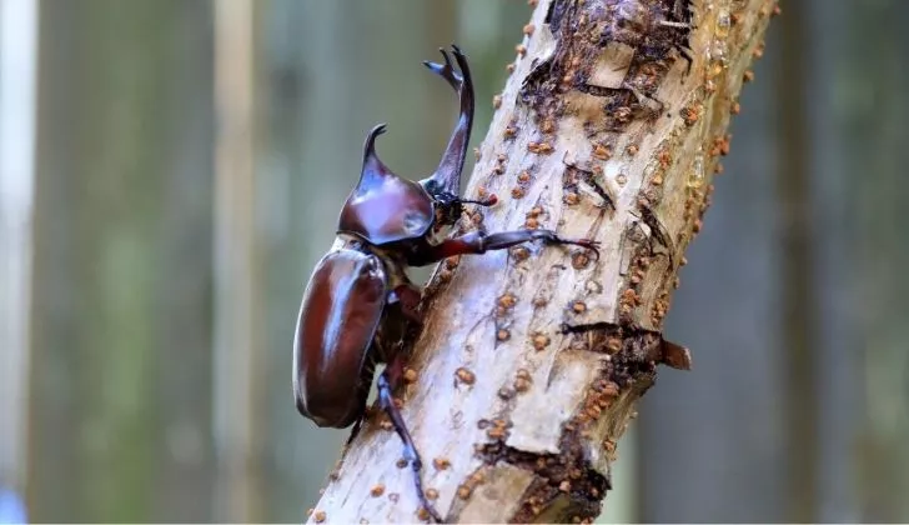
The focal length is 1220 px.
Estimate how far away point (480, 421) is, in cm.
16.5
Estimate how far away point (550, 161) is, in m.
0.181
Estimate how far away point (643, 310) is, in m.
0.176
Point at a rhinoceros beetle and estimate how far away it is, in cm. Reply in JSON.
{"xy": [380, 281], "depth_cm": 20.0}
